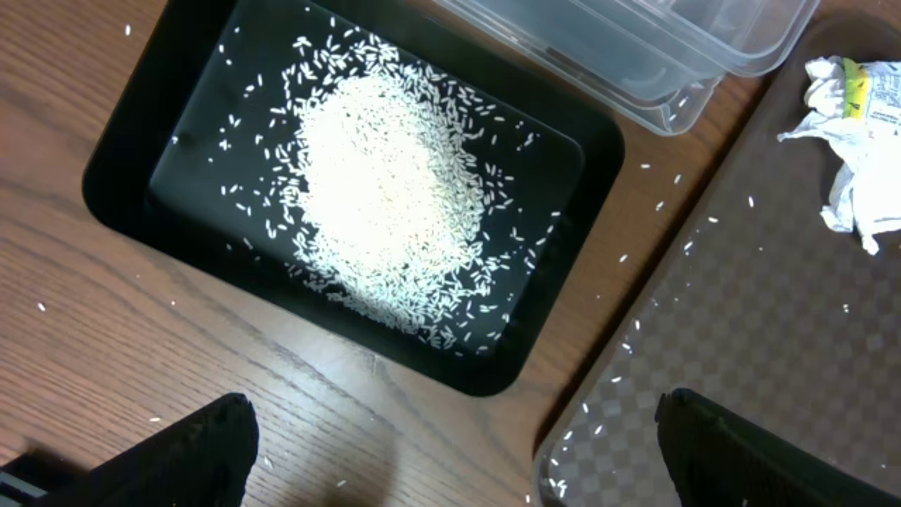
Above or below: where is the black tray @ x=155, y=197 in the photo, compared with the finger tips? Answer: The black tray @ x=155, y=197 appears above the finger tips in the photo.
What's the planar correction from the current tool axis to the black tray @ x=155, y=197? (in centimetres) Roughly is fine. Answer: It's 19cm to the left and 2cm down in the gripper's frame.
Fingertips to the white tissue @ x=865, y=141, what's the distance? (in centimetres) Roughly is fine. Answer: Approximately 34cm.
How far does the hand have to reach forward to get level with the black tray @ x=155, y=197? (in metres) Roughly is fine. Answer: 0.20m in the pointing direction.
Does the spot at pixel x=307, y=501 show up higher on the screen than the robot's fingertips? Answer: No.
